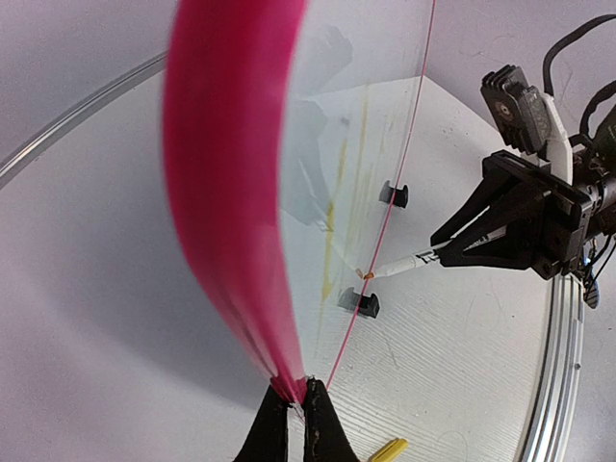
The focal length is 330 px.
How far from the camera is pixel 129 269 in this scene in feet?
0.93

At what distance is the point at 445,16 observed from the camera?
0.53 m

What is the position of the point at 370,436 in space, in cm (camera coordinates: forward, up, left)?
(26.2, -20.0, -6.6)

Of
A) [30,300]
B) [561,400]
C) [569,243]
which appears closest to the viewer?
[569,243]

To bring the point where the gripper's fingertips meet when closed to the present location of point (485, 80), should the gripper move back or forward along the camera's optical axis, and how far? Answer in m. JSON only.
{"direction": "forward", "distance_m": 0.073}

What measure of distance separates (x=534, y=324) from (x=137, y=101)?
0.65 metres

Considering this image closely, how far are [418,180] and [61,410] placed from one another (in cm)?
50.0

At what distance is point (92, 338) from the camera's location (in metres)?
0.24

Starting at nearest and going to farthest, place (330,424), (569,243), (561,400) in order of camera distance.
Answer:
1. (330,424)
2. (569,243)
3. (561,400)

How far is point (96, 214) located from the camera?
0.30m

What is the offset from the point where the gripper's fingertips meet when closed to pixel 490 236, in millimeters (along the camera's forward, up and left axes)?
(116, 44, -137)

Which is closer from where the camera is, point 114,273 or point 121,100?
point 114,273

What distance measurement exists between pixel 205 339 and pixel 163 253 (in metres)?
0.09

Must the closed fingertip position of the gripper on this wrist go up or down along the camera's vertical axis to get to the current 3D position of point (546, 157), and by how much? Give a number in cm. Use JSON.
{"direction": "up", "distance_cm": 10.1}

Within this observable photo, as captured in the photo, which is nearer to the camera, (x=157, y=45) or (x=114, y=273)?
(x=114, y=273)

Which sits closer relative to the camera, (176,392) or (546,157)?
(546,157)

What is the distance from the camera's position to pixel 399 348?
31.3 cm

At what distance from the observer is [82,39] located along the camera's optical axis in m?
0.32

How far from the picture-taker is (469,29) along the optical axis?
0.53m

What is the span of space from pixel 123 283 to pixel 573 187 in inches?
14.93

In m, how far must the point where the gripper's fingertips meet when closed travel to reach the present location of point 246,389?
0.20

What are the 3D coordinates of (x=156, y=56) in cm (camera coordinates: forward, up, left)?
(44.8, 27.3, 23.2)

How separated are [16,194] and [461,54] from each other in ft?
2.62

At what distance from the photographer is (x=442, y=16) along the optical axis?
1.761 feet

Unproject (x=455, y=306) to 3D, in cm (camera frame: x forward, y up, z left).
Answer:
(35.8, -9.8, -18.8)

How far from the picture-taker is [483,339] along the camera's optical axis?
0.35m

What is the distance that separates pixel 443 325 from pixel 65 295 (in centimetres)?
39.9
